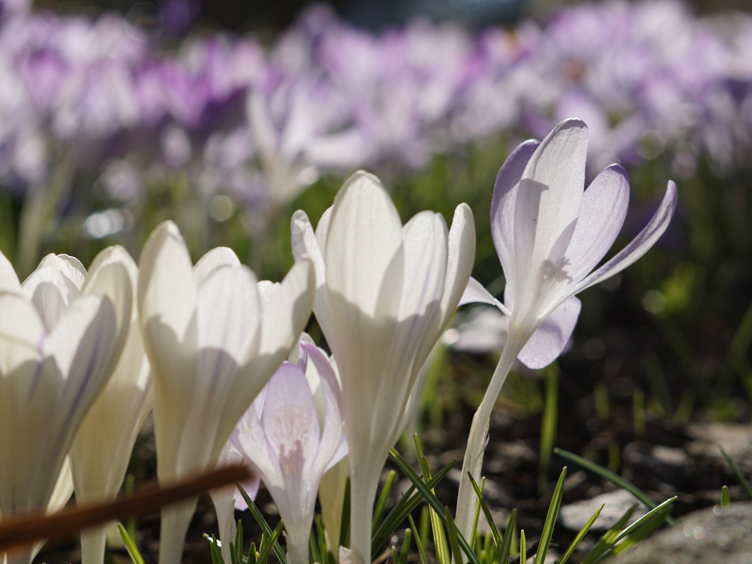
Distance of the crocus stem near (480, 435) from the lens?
Maybe 8.4 inches.
